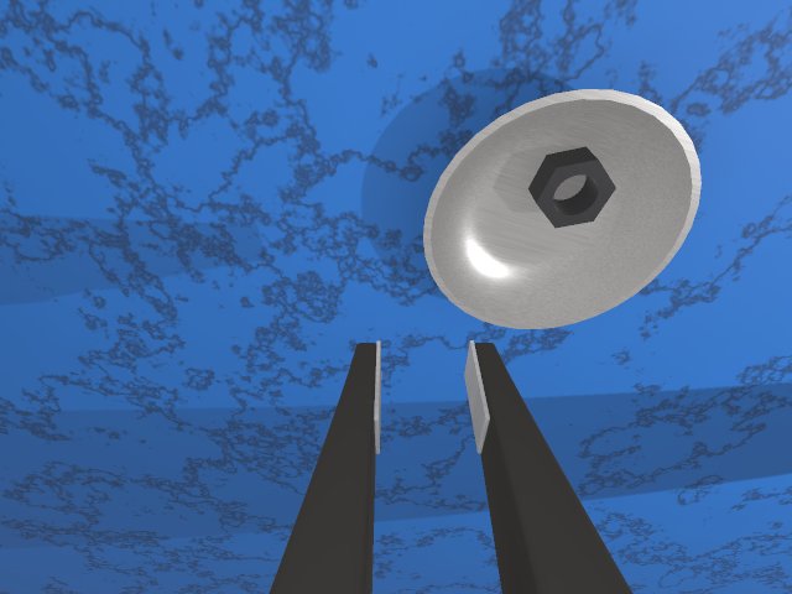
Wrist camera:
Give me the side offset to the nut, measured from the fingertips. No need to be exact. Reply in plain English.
About 7 centimetres right, I think.
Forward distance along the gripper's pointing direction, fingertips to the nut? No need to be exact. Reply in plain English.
Looks like 7 centimetres.
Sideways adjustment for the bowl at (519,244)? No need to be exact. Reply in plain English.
My estimate is 5 centimetres right.
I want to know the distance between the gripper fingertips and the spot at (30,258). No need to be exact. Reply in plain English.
The gap is 20 centimetres.
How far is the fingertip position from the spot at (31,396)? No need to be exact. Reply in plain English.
Close to 28 centimetres.
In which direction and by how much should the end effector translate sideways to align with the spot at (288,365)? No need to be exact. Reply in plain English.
For the spot at (288,365): 7 centimetres left.
